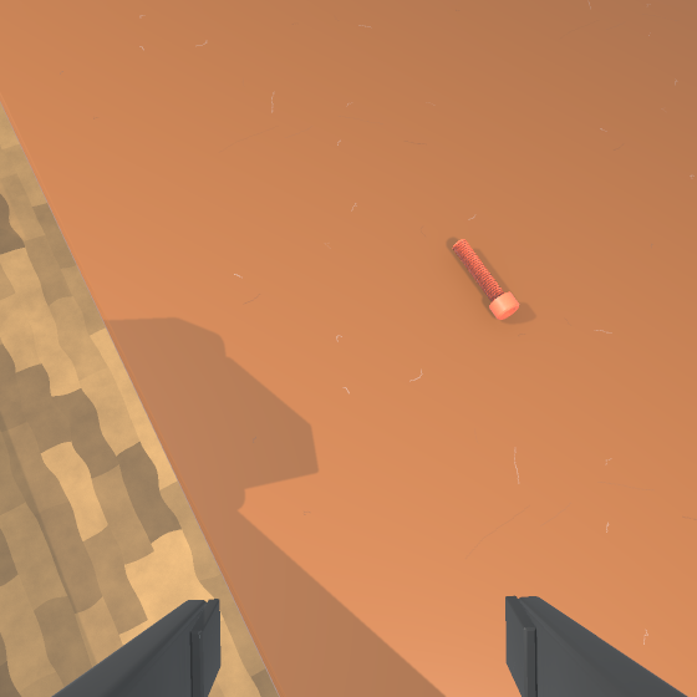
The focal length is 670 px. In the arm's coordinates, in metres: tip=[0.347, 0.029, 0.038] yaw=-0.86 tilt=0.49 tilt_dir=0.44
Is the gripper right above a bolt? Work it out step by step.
Bolt: pixel (487, 281)
Where the gripper would land: (319, 651)
Gap right in the picture: about 0.079 m
Gap up in the picture: about 0.161 m
Picture right, in the arm's axes = (cos(yaw), sin(yaw)) = (cos(-0.86), sin(-0.86)) = (0.652, -0.758)
Picture up, in the arm's axes = (-sin(yaw), cos(yaw)) = (0.758, 0.652)
Move = gap right * picture right + gap up * picture up = 0.079 * (0.652, -0.758) + 0.161 * (0.758, 0.652) = (0.174, 0.045) m
Target = tip + move = (0.347, 0.029) + (0.174, 0.045) = (0.521, 0.074) m
Distance to move = sqrt(0.174^2 + 0.045^2) = 0.180 m
Lined up (within 0.02 m)? 0.180 >= 0.02, so no
